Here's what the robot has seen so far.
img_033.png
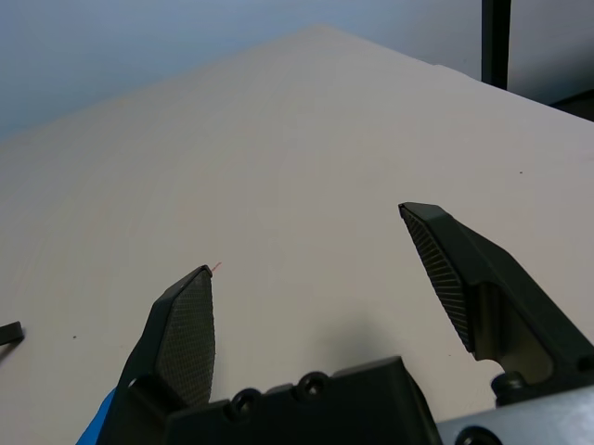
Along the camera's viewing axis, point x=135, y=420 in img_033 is 7.6 centimetres out.
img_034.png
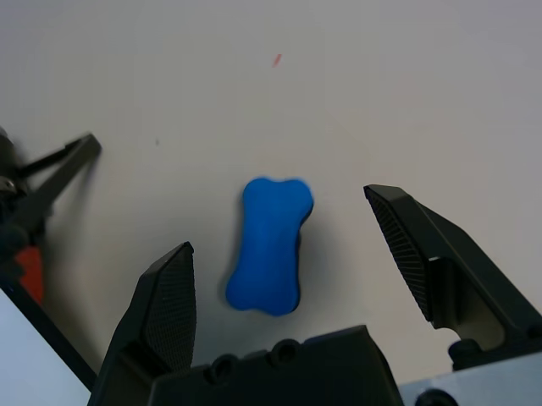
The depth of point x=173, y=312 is 10.0 centimetres.
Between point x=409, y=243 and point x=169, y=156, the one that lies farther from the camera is point x=169, y=156.
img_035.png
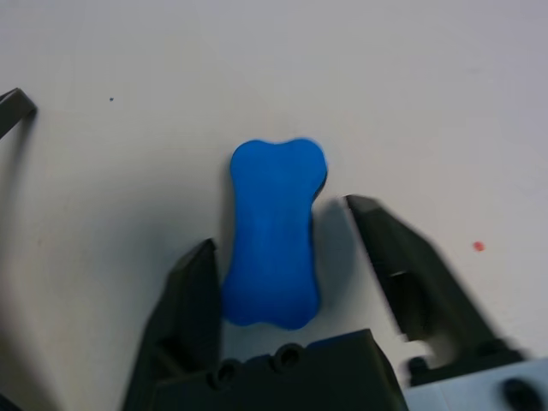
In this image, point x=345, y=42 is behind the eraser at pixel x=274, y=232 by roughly 2.9 centimetres.
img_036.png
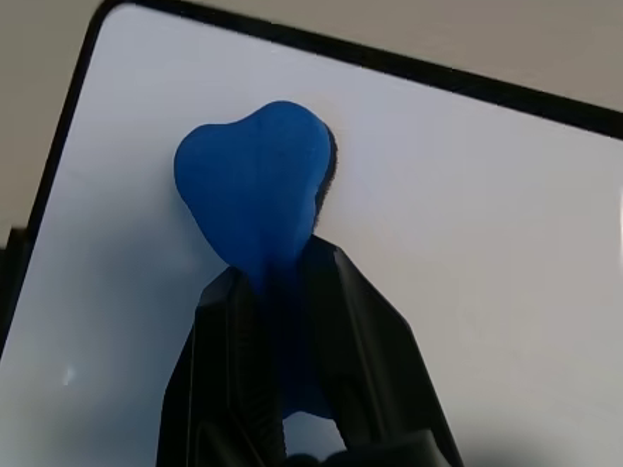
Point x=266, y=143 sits 13.4 centimetres from the camera.
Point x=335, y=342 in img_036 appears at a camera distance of 8.9 centimetres.
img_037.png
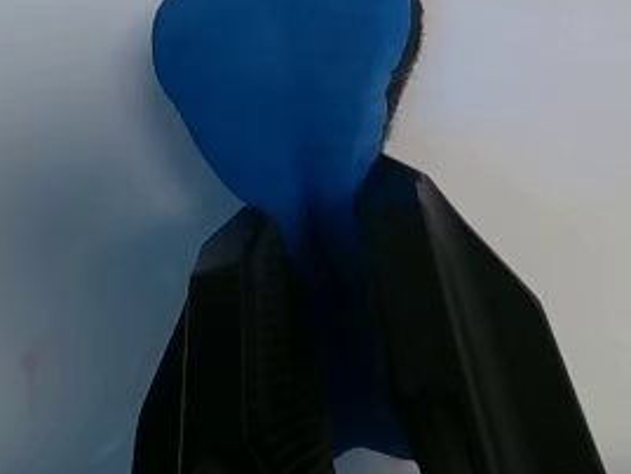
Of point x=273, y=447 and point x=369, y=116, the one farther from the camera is point x=369, y=116.
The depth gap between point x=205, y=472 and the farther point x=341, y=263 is 3.5 centimetres.
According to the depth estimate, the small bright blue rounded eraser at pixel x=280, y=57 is 13.0 centimetres from the camera.
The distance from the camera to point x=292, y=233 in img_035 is 13.0 centimetres.
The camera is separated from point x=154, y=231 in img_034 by 19.6 centimetres.
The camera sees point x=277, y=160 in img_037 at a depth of 12.8 centimetres.
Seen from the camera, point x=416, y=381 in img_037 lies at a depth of 8.6 centimetres.
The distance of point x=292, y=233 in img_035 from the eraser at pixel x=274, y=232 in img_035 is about 0.7 centimetres.
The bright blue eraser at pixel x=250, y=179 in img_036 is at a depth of 13.1 centimetres.
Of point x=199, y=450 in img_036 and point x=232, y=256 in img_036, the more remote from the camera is point x=232, y=256 in img_036.
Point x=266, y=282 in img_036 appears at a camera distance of 12.4 centimetres.
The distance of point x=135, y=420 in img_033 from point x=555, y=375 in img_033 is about 8.0 centimetres.
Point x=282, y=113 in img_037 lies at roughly 12.9 centimetres from the camera.
